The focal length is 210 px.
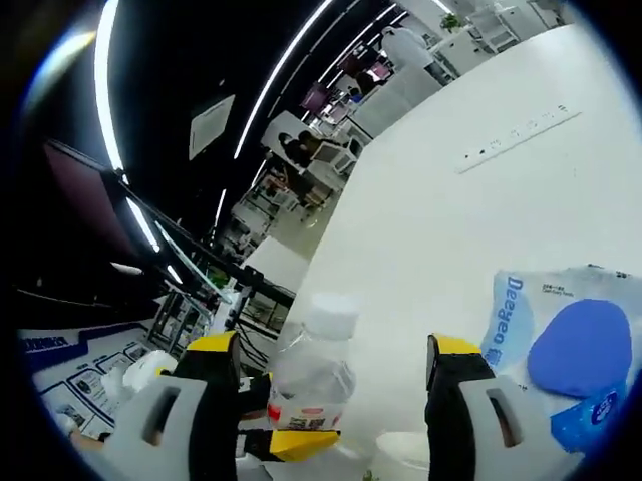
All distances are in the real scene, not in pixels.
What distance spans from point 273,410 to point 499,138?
1.507 ft

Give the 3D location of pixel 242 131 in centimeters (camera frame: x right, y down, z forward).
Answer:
(-201.2, -254.5, 402.8)

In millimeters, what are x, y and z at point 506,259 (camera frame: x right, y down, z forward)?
(182, 16, 164)

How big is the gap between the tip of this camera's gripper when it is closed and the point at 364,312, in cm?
19.2

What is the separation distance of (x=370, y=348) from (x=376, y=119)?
0.980 metres

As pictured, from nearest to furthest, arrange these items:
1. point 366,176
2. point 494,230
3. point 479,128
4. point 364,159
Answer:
point 494,230, point 479,128, point 366,176, point 364,159

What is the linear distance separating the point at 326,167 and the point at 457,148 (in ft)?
10.567

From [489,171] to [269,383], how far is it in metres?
0.389

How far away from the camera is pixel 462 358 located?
0.071 m

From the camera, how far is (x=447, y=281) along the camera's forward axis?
0.716 ft

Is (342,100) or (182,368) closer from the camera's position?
(182,368)

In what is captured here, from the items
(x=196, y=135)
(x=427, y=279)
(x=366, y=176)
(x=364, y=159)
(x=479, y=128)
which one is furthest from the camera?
(x=196, y=135)

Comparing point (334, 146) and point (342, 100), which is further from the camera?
point (342, 100)

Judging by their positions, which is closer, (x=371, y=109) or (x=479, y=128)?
(x=479, y=128)

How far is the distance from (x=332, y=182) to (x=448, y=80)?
2.515 metres

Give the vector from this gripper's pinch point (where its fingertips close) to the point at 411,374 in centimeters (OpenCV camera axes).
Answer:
(7.4, 8.3, 5.3)

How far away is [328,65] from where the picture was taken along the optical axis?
11.967 ft

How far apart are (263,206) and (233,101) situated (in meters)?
2.435

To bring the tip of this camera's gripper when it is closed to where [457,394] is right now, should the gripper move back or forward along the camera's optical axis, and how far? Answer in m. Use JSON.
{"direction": "back", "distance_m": 0.078}

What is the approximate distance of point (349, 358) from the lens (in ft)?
0.883

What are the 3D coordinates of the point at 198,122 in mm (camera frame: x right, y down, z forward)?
(-1839, -1677, 2151)

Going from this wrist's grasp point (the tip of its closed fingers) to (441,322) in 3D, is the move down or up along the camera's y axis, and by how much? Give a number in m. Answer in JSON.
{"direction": "down", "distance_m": 0.029}

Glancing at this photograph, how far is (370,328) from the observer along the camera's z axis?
277 mm

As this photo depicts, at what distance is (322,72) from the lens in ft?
12.496

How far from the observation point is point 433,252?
0.263 m

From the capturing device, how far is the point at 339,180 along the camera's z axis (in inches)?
139.22

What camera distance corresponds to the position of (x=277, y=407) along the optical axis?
0.108 metres
